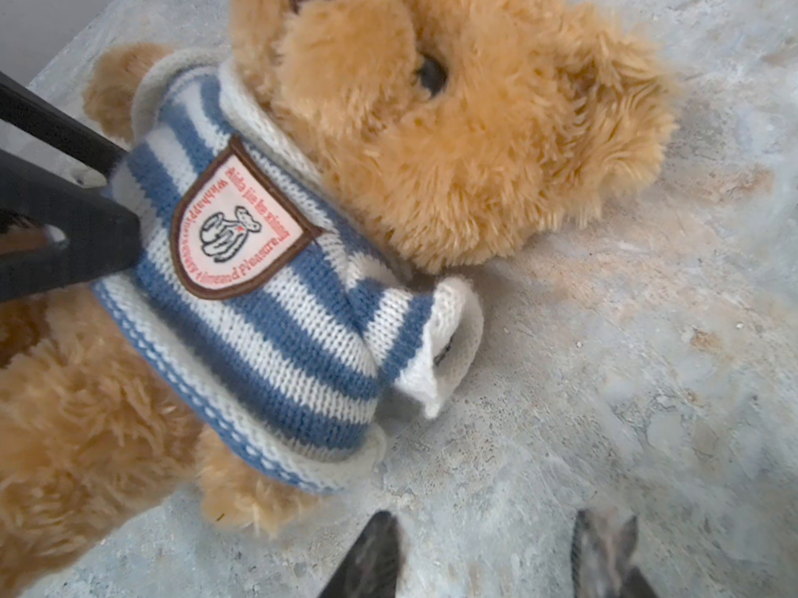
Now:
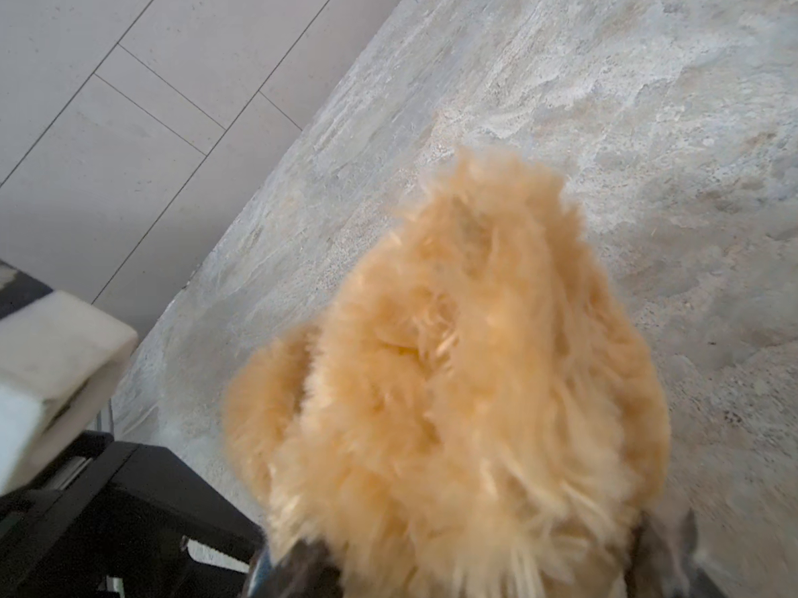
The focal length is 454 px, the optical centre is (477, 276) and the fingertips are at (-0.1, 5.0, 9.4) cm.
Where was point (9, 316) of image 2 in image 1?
out of view
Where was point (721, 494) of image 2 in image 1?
[631, 196]
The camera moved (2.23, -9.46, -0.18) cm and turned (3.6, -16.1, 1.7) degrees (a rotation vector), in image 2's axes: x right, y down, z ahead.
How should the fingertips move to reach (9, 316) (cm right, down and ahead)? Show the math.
Same point in image 1: out of view, so can't triangulate
Estimated depth ≈ 9.9 cm
Right of the camera ≈ -10.2 cm
Down from the camera ≈ 0.7 cm
From the fingertips = (right, down, depth) - fingertips = (-10.2, 0.7, 9.9) - (-0.1, 5.0, 9.4) = (-10.1, -4.3, 0.5) cm
Between the fingers? no
